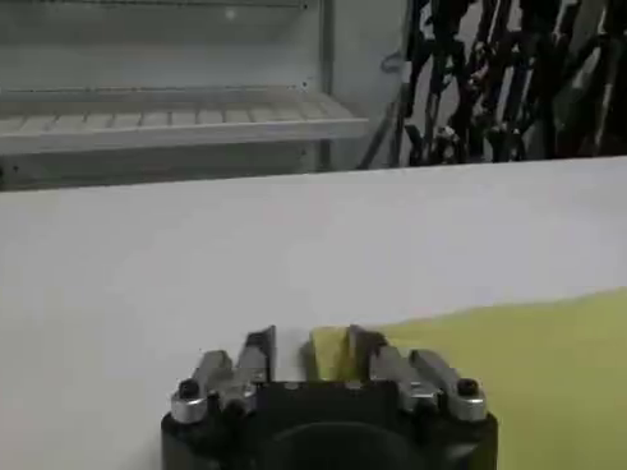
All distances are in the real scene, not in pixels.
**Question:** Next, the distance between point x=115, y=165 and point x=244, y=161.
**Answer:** About 35.5 centimetres

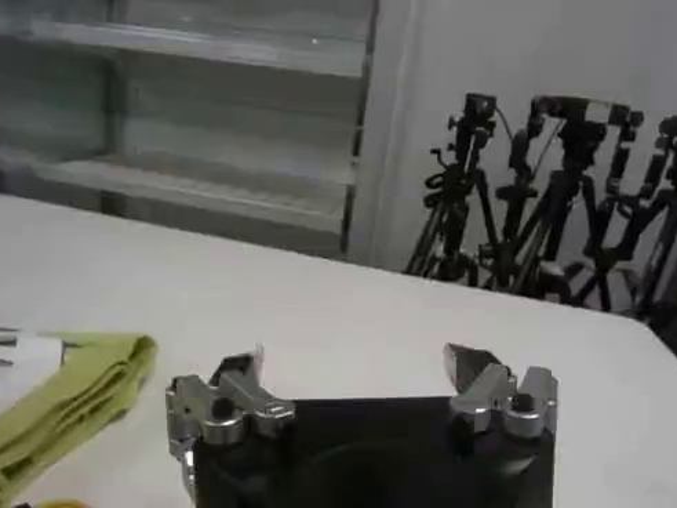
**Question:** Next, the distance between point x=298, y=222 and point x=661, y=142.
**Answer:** About 99.2 centimetres

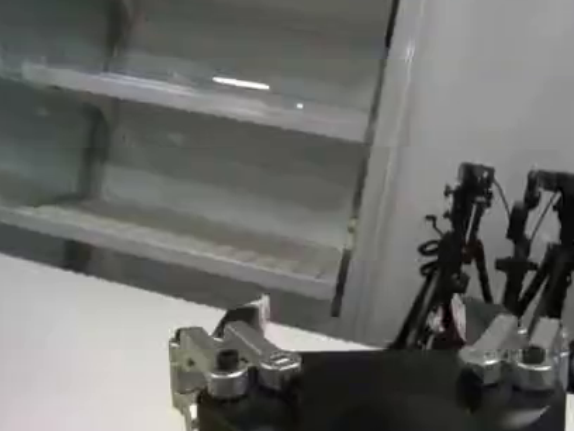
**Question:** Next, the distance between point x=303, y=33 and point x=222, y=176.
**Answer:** About 50.9 centimetres

